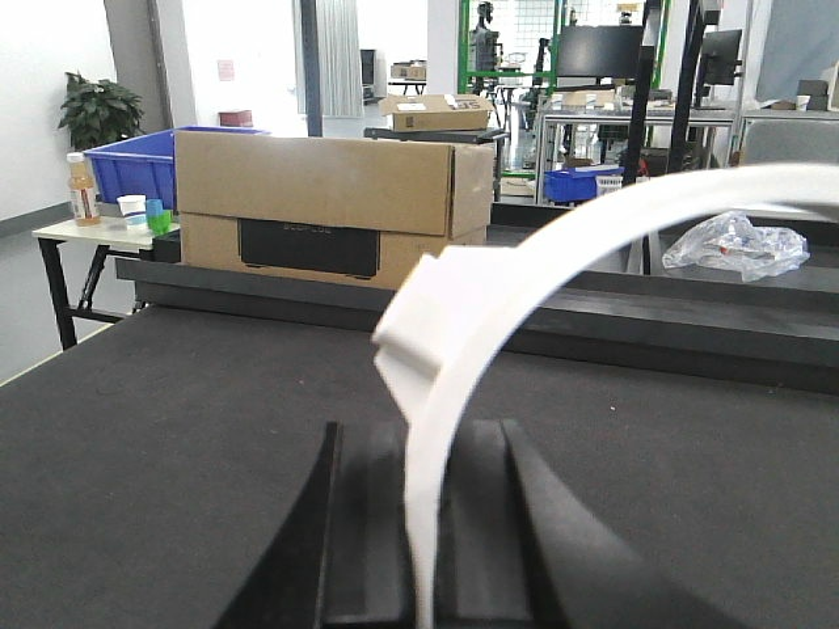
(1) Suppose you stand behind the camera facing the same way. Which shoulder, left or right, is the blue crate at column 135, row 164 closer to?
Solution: left
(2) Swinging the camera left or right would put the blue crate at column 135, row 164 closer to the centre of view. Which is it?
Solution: left
